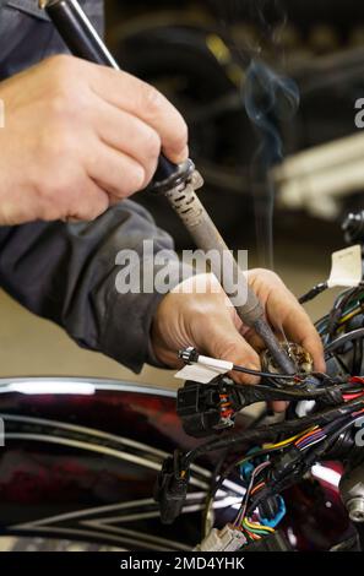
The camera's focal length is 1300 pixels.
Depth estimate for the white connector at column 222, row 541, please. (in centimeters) 80.2
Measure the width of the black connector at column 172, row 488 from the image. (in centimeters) 2.0
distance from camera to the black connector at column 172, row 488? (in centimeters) 80.5
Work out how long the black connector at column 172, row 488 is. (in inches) 1.8
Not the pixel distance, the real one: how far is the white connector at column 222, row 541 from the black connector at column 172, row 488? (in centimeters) 4.5
